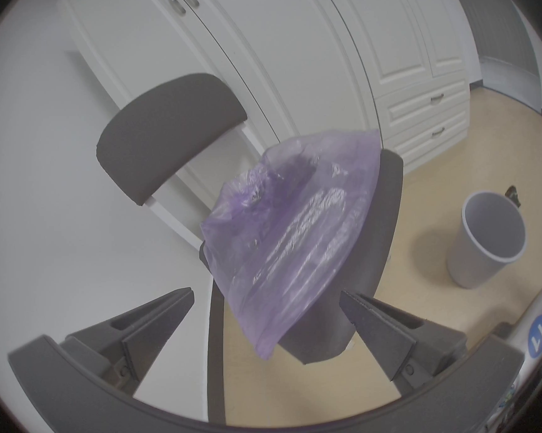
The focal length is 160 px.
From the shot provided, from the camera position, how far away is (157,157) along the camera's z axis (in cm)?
28.9

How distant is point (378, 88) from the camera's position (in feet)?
1.400

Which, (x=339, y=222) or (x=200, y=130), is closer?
(x=339, y=222)

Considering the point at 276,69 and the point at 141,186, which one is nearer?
the point at 141,186

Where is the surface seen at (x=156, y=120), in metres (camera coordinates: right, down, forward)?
(-0.253, -0.213, 0.274)

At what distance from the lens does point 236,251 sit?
0.611ft

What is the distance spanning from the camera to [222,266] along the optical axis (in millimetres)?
181

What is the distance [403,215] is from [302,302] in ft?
2.379

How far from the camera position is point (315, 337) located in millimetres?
139

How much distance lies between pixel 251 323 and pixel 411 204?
81.6 cm

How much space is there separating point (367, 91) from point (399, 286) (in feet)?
2.274

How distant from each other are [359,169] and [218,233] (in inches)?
8.24

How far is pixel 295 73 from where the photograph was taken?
395 millimetres

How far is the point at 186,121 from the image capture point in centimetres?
31.7

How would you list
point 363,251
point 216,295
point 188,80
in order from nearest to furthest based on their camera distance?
point 363,251, point 188,80, point 216,295

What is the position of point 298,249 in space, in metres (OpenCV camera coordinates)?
(0.025, 0.030, 0.147)

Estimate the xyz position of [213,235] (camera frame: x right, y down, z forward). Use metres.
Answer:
(-0.080, 0.027, 0.216)

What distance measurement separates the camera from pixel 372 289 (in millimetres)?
151

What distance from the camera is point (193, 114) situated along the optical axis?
1.066 ft

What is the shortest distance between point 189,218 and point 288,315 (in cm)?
79.0

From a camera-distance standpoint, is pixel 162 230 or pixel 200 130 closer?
pixel 200 130

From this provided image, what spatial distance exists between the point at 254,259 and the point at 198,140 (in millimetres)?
333

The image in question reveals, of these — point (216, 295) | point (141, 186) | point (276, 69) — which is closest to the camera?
point (141, 186)
